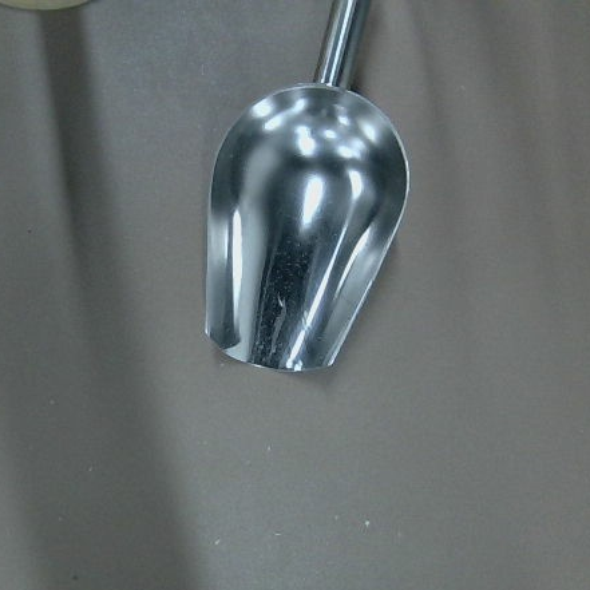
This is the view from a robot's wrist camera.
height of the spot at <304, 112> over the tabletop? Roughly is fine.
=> approximately 3 centimetres
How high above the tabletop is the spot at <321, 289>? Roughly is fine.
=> approximately 2 centimetres
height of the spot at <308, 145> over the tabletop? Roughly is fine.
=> approximately 3 centimetres
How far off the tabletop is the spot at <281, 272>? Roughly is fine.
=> approximately 2 centimetres
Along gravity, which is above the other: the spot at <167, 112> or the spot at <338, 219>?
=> the spot at <338, 219>
